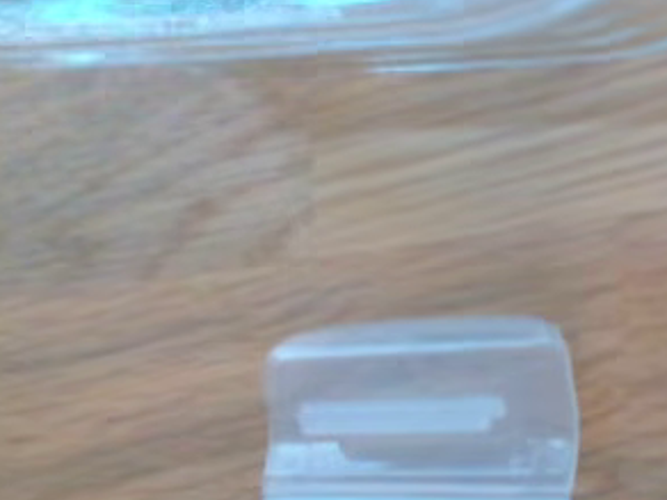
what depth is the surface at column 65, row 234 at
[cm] 23.9 centimeters.
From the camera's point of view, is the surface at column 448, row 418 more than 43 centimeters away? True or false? False.
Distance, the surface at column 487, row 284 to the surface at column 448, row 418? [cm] 2.0 centimeters.
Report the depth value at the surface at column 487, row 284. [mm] 193 millimeters.
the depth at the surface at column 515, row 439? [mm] 185 millimeters.
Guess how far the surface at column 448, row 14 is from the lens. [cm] 14.4 centimeters.
